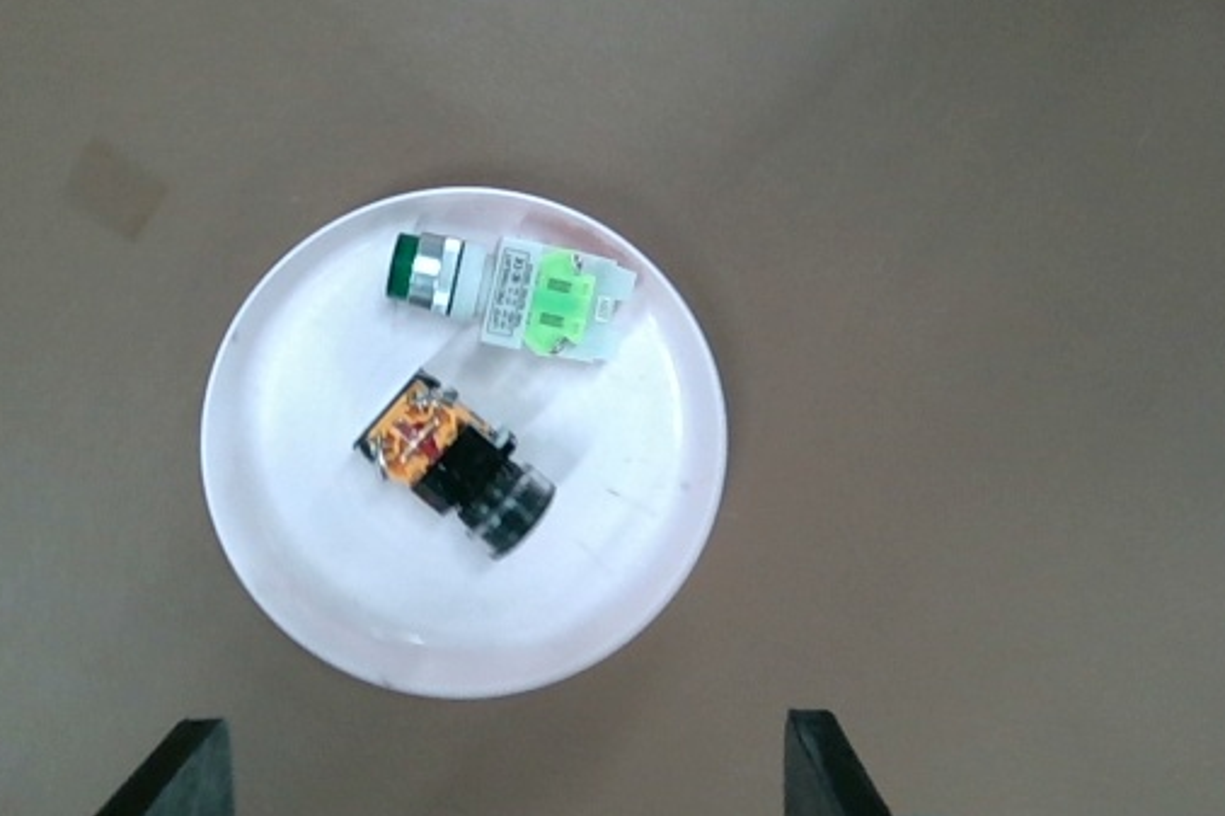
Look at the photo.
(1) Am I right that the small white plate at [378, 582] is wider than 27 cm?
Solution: No
